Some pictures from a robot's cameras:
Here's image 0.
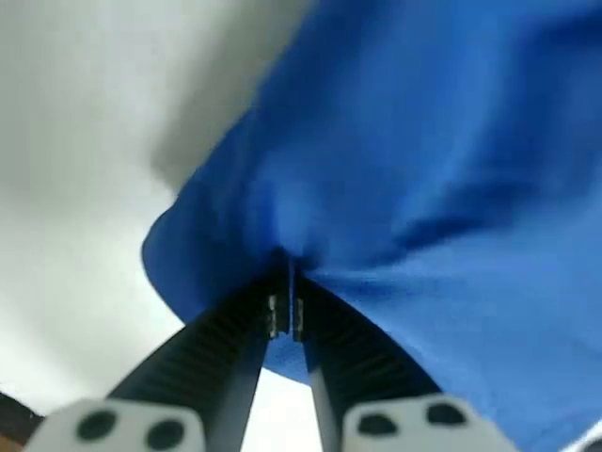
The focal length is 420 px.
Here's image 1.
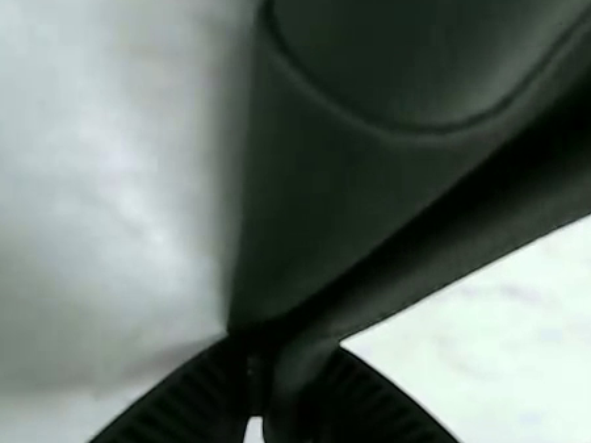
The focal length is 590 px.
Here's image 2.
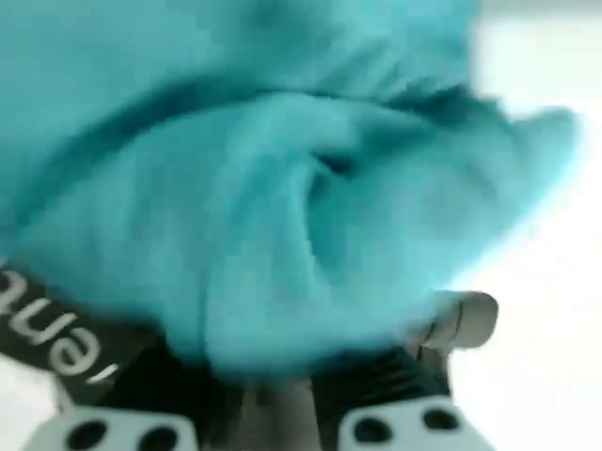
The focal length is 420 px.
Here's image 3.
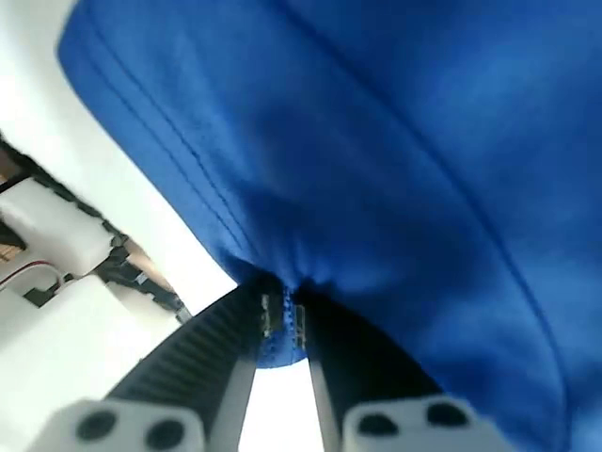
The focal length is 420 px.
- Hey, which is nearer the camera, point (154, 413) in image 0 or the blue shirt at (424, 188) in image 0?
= point (154, 413) in image 0
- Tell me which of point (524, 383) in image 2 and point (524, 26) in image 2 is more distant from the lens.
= point (524, 383) in image 2
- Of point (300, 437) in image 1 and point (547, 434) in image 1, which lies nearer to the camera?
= point (300, 437) in image 1
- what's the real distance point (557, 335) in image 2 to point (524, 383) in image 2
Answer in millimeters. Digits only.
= 30
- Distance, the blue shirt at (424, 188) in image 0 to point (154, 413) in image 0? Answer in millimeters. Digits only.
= 90
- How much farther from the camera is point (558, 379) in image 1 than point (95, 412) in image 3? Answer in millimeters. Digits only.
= 90
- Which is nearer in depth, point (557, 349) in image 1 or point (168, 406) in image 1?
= point (168, 406) in image 1
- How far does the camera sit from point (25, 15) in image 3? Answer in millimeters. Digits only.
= 112
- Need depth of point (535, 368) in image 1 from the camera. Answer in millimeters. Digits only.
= 155
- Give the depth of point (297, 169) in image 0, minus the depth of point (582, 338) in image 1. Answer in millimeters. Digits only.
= -31
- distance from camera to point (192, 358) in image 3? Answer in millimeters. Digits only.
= 94
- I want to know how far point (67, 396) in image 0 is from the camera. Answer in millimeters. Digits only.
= 221
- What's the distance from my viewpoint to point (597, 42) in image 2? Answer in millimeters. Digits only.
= 116
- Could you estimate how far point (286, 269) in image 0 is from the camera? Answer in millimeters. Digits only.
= 135
